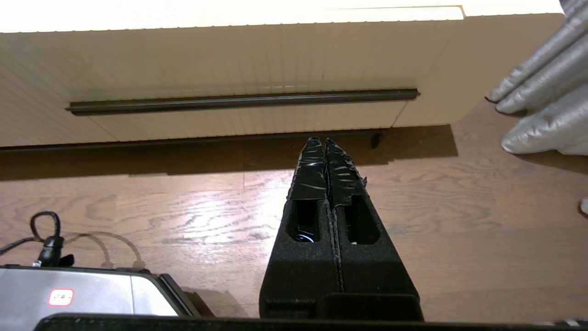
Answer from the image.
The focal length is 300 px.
**Question:** How much is the distance from the dark handle rail at <243, 101> to the ribbed cream drawer at <239, 69>?
**Answer:** 7.5 cm

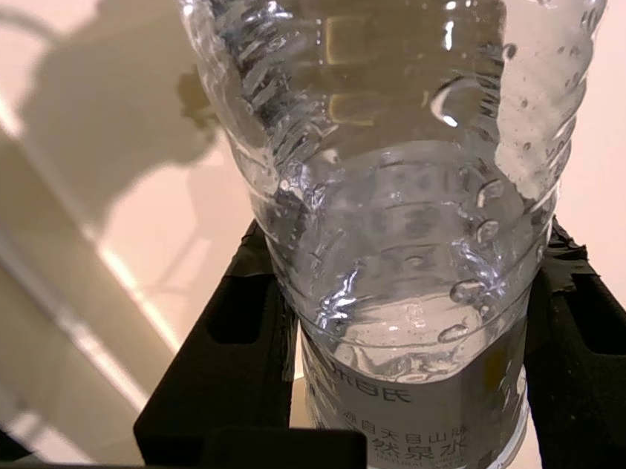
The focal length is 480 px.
**Question:** How much is the distance from the point at <145, 243> to the point at <33, 309>?
**Answer:** 7.7 cm

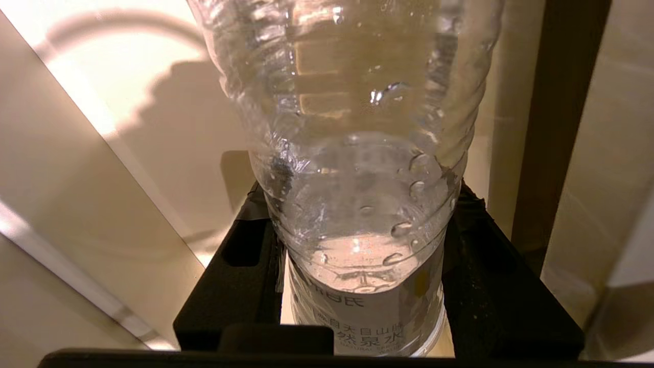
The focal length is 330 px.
**Question:** How much is the distance from the point at <78, 205> to the point at <70, 161>?
**Answer:** 2.1 cm

